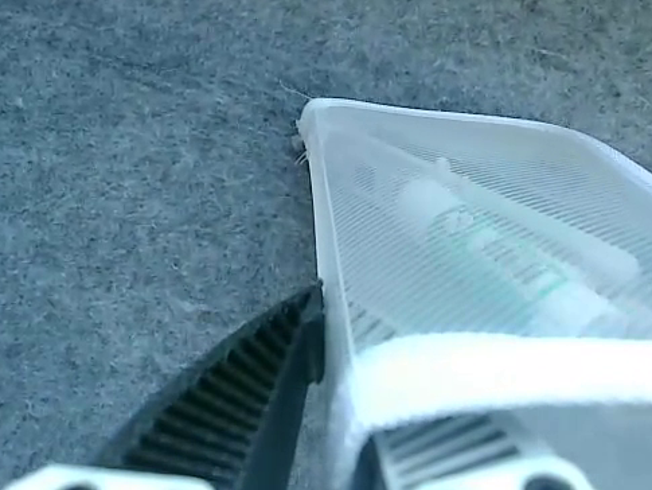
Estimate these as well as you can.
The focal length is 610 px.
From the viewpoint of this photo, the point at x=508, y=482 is 7.7 cm away.
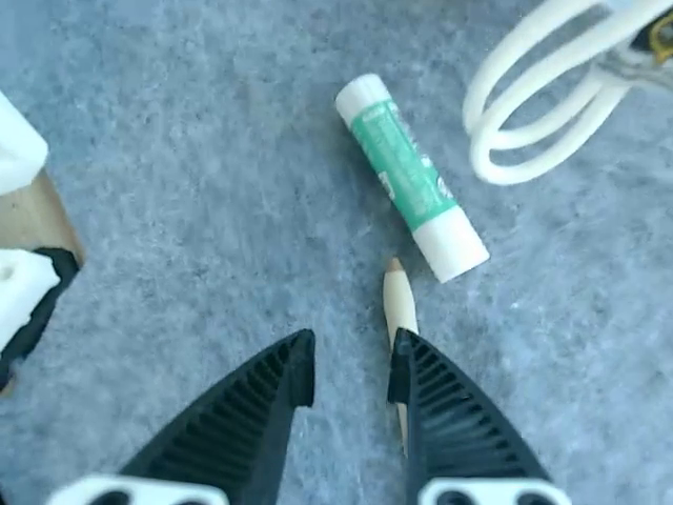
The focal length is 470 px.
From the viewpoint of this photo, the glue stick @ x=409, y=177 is 16.6 cm away.
